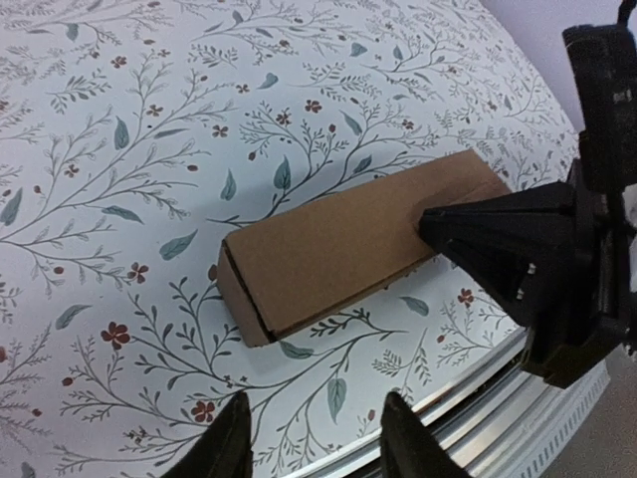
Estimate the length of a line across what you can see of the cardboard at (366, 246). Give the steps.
Actual size ≈ 5.2 cm
Opposite edges: (341, 192), (385, 285)
Apparent size = √((385 − 341)² + (285 − 192)²) = 103 px
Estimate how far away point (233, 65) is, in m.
0.298
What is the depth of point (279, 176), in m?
0.271
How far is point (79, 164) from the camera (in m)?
0.222
